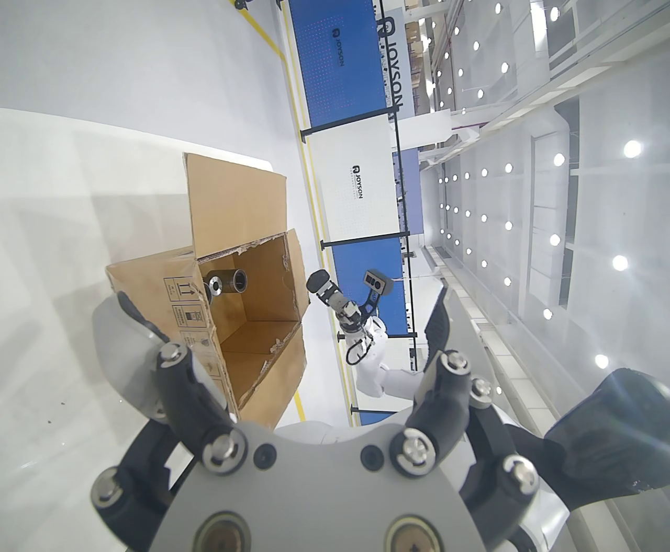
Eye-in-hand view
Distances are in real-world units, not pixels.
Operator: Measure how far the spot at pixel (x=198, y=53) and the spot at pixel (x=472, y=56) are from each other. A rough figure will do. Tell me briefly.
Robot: approx 22 feet
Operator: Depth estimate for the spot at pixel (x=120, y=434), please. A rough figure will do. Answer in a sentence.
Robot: The depth is 1 foot.
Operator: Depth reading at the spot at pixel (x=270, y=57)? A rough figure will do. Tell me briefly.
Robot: 8 feet or so.
